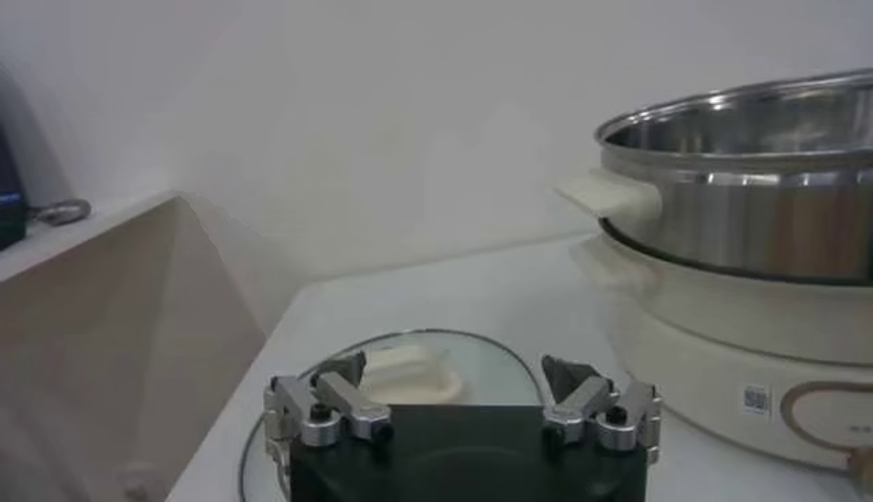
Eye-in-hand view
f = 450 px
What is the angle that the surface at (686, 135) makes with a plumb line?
17°.
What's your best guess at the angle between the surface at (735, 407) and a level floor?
87°.
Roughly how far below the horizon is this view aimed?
24°.
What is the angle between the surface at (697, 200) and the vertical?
1°.
